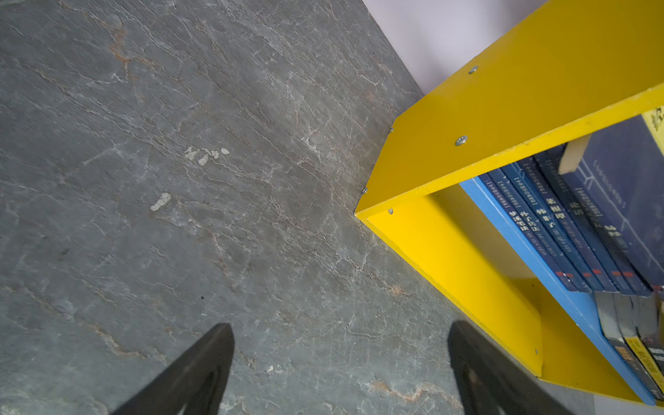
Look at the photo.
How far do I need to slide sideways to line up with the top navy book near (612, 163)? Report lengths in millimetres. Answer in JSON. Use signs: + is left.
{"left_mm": -206}
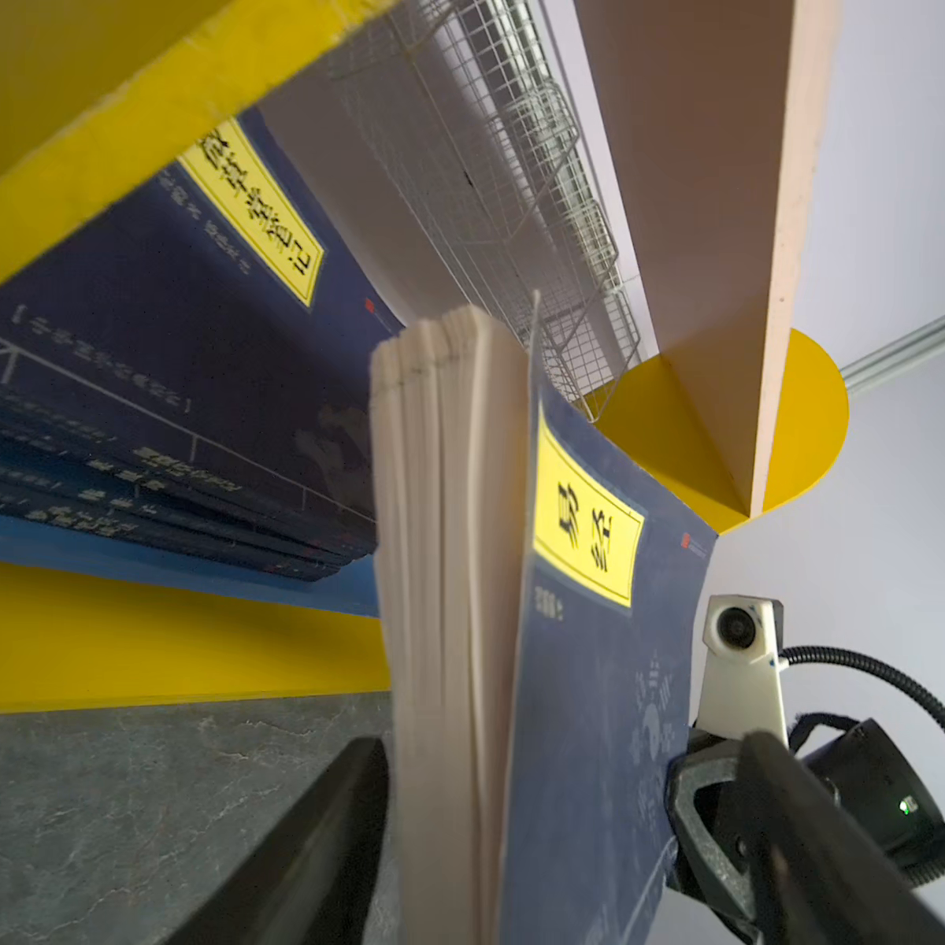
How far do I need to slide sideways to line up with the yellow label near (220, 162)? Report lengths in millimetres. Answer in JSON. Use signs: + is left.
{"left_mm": 115}
